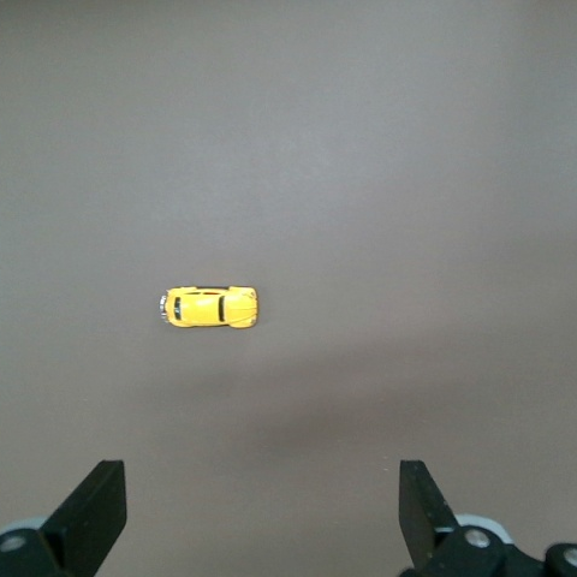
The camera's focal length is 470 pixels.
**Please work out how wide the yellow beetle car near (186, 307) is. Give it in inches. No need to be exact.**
2 inches wide.

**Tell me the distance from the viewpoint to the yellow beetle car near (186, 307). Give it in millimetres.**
The depth is 521 millimetres.

